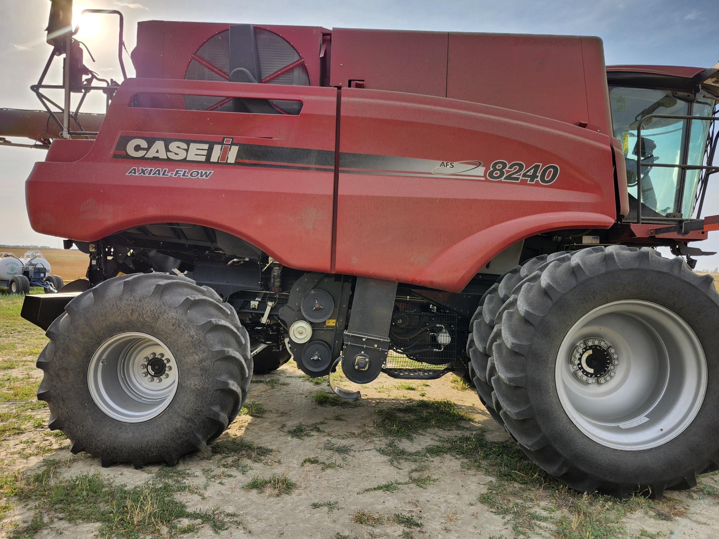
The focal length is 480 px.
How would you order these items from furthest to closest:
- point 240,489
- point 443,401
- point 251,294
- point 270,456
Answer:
point 443,401, point 251,294, point 270,456, point 240,489

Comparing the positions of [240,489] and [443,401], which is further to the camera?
[443,401]

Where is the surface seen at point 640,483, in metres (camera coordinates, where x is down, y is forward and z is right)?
(1.29, 2.90, 1.68)

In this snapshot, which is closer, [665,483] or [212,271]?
[665,483]

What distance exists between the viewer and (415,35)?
144 inches

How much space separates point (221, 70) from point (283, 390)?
3.22 m

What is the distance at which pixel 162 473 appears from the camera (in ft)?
9.90

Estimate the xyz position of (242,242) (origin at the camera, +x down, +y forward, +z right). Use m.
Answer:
(-0.21, 3.70, -0.90)

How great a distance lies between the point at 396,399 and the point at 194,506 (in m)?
2.75

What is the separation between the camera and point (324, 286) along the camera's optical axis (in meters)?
3.65

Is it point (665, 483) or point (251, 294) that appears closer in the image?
point (665, 483)

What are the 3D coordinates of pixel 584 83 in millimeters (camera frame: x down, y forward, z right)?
(-1407, 3646, 1697)

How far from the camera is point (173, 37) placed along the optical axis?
3.79 meters

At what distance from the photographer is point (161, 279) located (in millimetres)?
3254

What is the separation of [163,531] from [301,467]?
1.00 metres

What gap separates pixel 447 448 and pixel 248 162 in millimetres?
2523

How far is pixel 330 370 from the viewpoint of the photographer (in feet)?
12.0

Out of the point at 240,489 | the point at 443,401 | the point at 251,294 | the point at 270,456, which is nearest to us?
the point at 240,489

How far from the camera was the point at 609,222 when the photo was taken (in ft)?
11.1

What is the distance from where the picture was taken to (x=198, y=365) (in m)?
3.07

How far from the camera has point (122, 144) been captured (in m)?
3.41

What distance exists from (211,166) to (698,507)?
3.73 meters

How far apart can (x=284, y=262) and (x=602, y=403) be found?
2.36 metres
